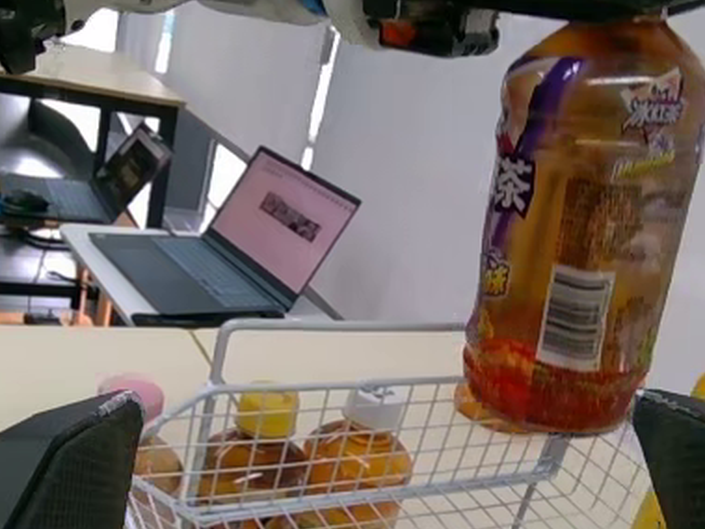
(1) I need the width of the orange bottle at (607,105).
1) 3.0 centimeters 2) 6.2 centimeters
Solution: 2
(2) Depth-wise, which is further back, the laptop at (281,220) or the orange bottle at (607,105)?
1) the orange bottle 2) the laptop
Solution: 2
